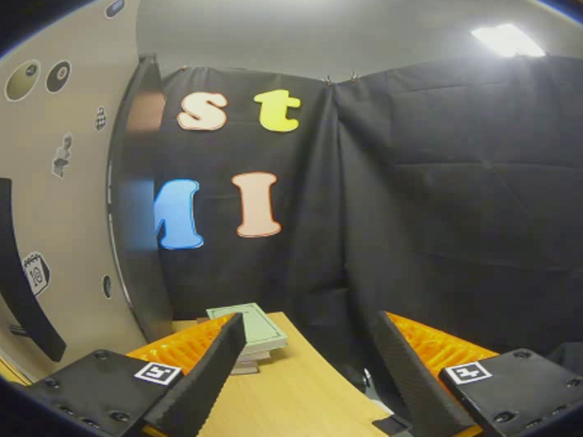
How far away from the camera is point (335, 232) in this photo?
1.096m

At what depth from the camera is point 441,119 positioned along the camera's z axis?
2.369ft

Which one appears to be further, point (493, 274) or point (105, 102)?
point (493, 274)

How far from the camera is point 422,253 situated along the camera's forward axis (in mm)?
788

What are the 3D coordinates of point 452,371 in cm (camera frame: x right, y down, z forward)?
(5.7, 5.9, 6.8)

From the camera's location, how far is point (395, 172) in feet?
2.855

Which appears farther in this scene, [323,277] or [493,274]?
[323,277]

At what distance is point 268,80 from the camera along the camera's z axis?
1.051 metres

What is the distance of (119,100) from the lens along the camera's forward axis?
339mm

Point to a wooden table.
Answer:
[293, 409]

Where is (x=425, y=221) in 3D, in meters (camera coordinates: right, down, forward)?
(0.422, 0.001, 0.782)

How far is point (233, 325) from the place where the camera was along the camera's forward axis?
136 mm

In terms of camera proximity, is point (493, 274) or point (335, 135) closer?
point (493, 274)

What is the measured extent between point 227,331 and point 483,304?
0.798m

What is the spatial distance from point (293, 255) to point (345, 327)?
427mm

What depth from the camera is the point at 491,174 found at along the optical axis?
611mm

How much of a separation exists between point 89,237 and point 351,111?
3.393 ft

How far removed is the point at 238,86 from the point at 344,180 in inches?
24.71
